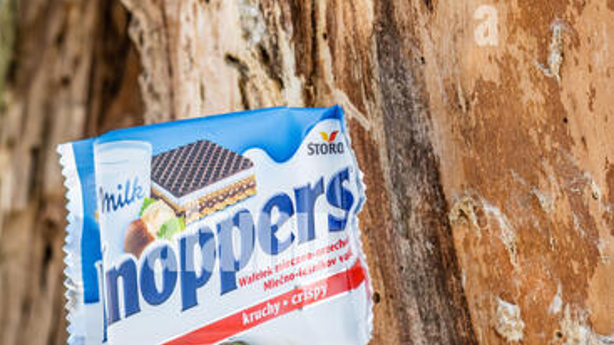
depth of the point at (x=315, y=258) - 33.8 cm
viewer distance to the plastic food wrapper at (x=216, y=238) - 34.0 cm
the point at (x=226, y=163) distance to camera - 34.1 cm
direct distance the plastic food wrapper at (x=216, y=238)–the point at (x=220, y=298) - 1.8 cm
the point at (x=112, y=305) depth (from camera) - 34.3 cm
the point at (x=220, y=298) distance from lens - 33.9 cm
